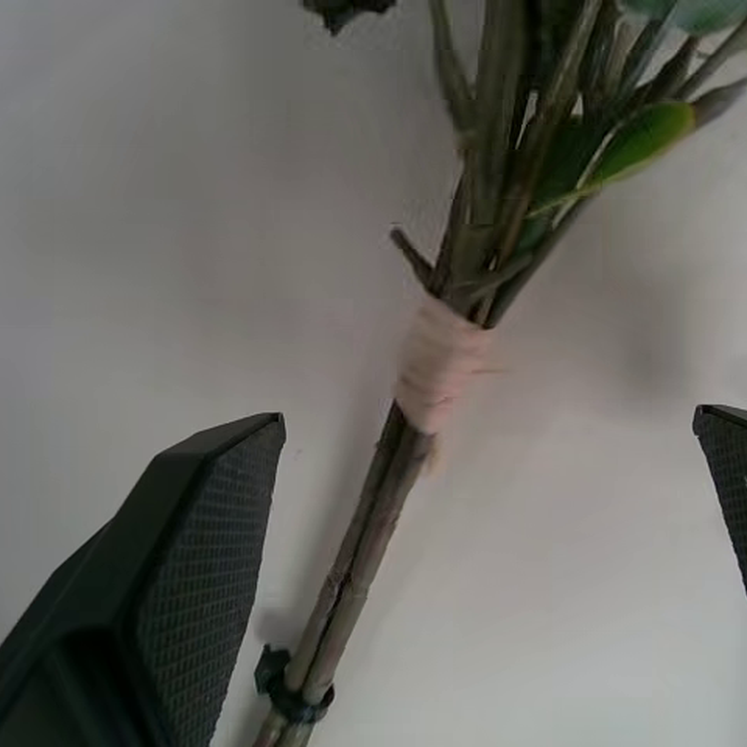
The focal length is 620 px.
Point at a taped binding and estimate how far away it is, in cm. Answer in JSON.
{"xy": [438, 366], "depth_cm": 10.3}
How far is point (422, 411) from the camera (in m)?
0.107
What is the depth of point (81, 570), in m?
0.061
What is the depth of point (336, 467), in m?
0.128
